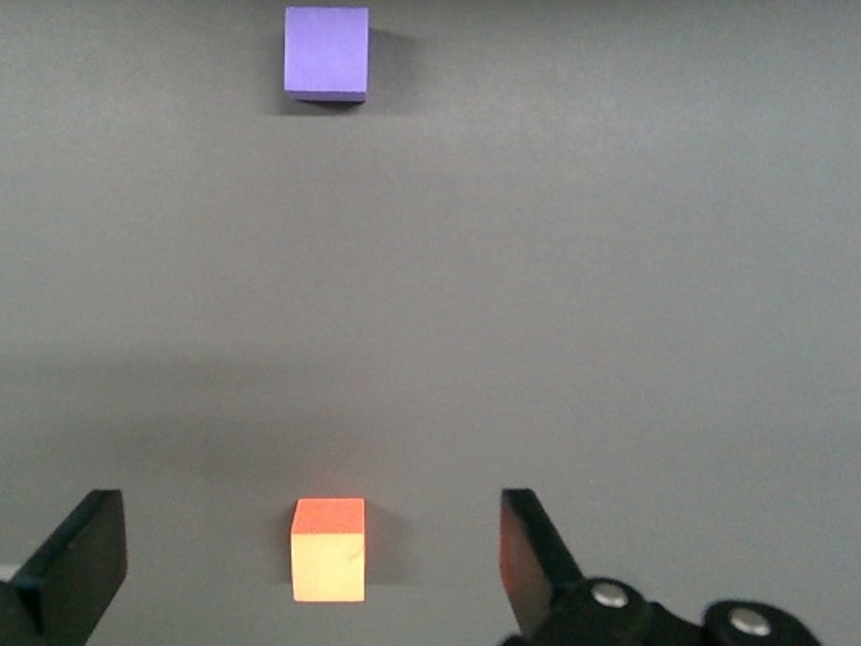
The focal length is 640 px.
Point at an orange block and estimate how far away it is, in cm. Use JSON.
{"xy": [328, 547], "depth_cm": 53.4}
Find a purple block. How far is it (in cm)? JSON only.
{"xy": [327, 53], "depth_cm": 47.2}
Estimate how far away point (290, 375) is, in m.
0.569
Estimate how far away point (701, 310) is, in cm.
54.5
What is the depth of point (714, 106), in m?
0.517
